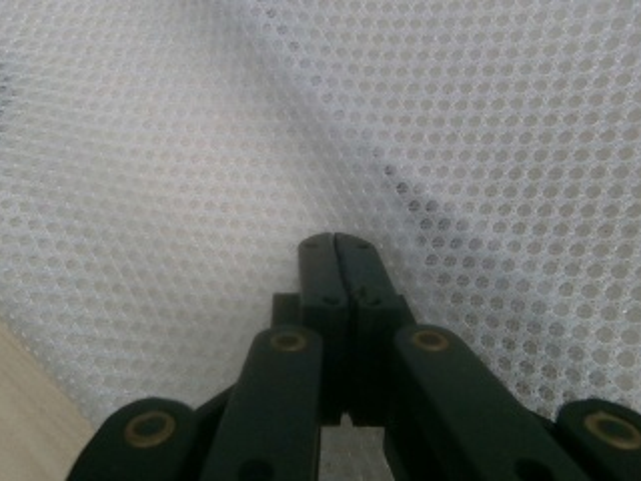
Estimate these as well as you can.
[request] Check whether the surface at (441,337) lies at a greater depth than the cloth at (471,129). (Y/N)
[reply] N.
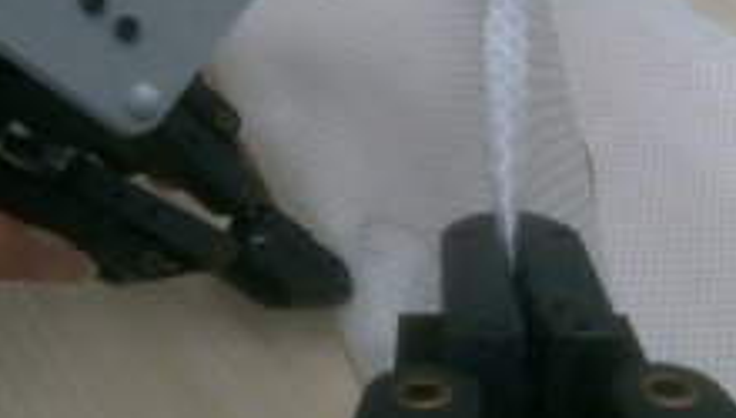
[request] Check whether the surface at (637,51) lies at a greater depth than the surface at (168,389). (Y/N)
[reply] Y.
